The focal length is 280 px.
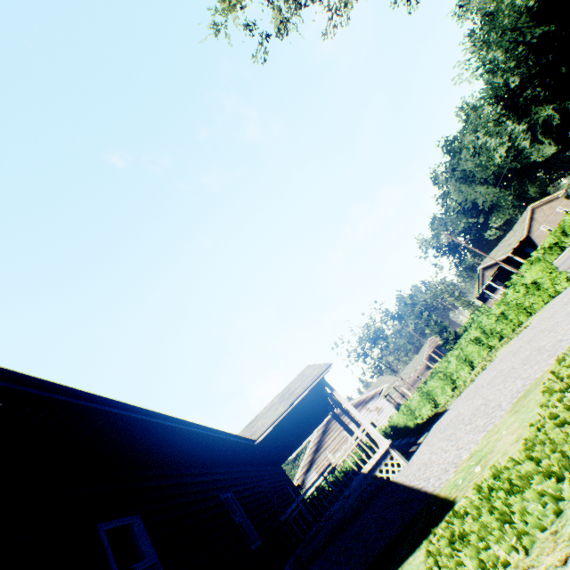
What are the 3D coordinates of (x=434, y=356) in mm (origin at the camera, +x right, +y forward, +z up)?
(38047, 72688, -18285)

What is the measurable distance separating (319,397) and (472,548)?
1266cm

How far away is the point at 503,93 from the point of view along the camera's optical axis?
4703 cm

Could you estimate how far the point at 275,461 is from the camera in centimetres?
1720

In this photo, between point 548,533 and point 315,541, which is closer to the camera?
point 548,533

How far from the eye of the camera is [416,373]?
7131cm

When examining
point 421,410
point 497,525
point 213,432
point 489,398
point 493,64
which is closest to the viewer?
point 497,525

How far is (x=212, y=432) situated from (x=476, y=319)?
74925 mm

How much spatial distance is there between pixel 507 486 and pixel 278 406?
1131 centimetres

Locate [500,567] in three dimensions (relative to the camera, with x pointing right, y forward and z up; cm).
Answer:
(176, 233, -231)

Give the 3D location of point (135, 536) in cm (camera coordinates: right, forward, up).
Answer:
(-256, 488, -431)

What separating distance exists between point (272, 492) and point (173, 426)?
1008 cm

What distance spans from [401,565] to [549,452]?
110 inches

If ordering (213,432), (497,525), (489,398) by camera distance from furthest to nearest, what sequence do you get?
(489,398), (213,432), (497,525)

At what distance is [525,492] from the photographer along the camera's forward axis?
8.73 feet

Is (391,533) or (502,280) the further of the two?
(502,280)

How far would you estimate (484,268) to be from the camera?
155 feet

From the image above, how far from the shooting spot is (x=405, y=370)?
247ft

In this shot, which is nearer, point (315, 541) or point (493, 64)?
point (315, 541)

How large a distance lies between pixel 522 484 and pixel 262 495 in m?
11.6

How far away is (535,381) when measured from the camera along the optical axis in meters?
5.68

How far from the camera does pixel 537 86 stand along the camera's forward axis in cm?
4475

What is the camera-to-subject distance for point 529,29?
38.2m
